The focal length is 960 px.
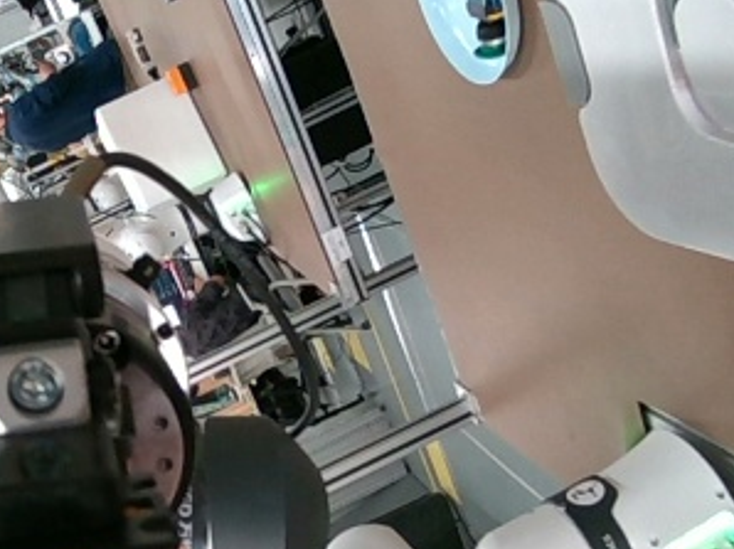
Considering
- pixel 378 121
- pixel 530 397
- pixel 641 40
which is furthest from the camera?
pixel 378 121

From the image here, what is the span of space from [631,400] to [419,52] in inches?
19.16

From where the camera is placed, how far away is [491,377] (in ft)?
4.986

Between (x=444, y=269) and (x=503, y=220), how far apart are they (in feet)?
1.018

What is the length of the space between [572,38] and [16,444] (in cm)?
43.4

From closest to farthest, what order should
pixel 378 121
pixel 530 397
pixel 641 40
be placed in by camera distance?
pixel 641 40
pixel 530 397
pixel 378 121

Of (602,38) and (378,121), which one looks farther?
(378,121)

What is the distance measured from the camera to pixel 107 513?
24.3cm

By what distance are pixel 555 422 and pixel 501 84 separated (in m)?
0.506

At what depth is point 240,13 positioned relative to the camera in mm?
2091

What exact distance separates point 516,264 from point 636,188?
643 millimetres

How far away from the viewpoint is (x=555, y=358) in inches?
49.21

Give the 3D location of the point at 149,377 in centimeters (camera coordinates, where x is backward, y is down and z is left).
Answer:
(-31.6, 3.5, 7.4)

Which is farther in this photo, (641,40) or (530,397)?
(530,397)

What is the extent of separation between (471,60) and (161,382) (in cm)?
79.0

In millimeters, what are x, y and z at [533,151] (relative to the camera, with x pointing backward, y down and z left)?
(-1057, -126, -169)

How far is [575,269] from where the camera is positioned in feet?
3.579

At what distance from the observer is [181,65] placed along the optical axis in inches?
120.35

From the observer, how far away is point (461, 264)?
141.5 cm

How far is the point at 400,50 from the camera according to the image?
1.283m

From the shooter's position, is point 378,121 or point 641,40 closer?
point 641,40

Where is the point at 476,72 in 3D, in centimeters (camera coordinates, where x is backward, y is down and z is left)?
(-104.5, -20.6, -10.9)

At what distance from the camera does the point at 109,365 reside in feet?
0.921
